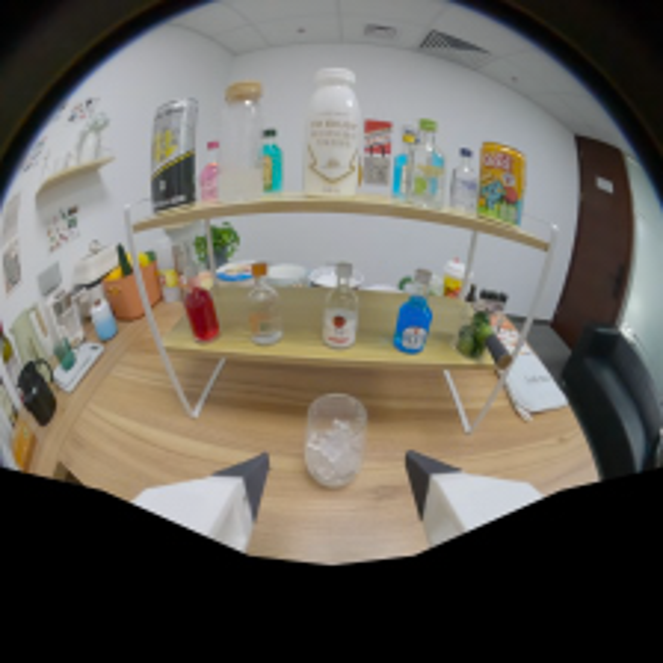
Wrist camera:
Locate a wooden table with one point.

(179,421)

